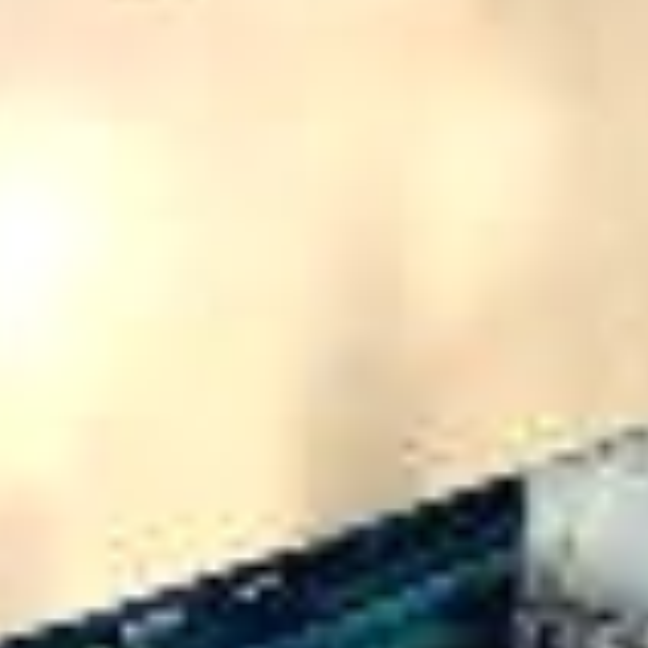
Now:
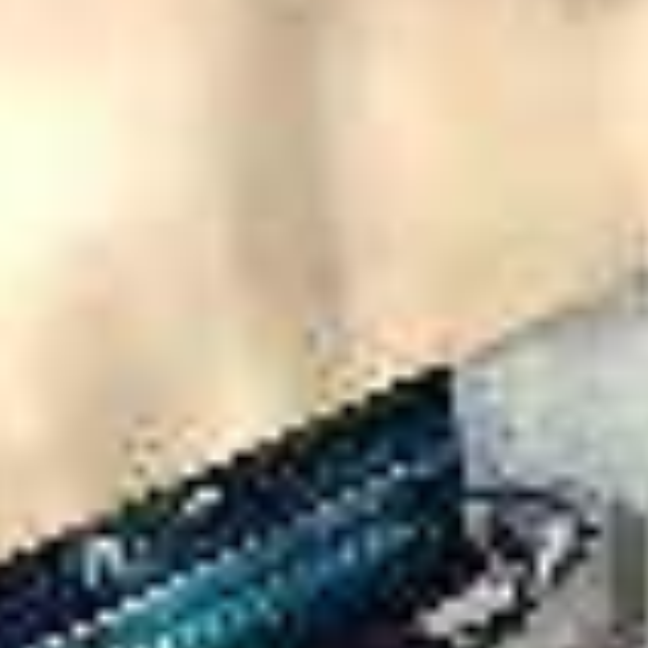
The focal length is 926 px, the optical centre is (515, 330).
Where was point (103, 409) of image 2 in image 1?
[174, 488]
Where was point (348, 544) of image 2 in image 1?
[397, 642]
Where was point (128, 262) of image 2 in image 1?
[220, 344]
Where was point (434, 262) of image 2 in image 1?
[511, 376]
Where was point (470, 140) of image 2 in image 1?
[561, 259]
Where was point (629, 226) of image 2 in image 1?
out of view
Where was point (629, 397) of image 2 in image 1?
out of view
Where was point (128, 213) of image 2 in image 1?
[227, 295]
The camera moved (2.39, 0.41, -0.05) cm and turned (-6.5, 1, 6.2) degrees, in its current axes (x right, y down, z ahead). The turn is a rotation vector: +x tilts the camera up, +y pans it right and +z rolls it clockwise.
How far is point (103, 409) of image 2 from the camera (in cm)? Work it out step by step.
Same point in image 1: (174, 488)
Lens distortion: too large to triangulate
Depth by eye ~ 27.7 cm
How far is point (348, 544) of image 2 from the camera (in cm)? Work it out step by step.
Same point in image 1: (397, 642)
Lens distortion: too large to triangulate
Depth by eye ~ 41.9 cm
